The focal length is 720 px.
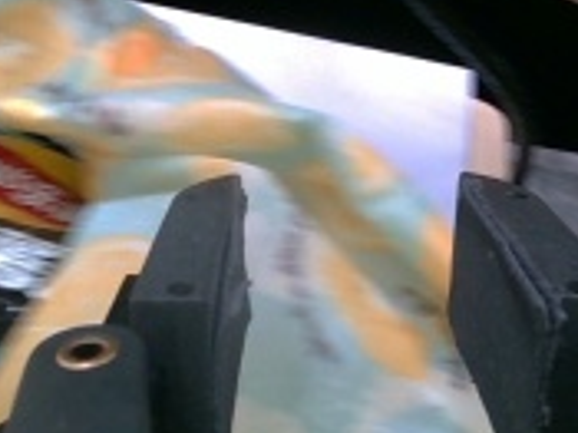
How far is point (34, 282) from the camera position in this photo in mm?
191

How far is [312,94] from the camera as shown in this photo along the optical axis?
0.417 metres

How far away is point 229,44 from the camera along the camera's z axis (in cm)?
45.0

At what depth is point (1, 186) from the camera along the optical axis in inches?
8.34

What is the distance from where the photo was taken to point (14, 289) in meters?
0.189

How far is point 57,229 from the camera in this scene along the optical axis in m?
0.208

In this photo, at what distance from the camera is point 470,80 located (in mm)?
447

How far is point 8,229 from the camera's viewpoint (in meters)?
0.201

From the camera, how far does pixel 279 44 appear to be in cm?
46.0
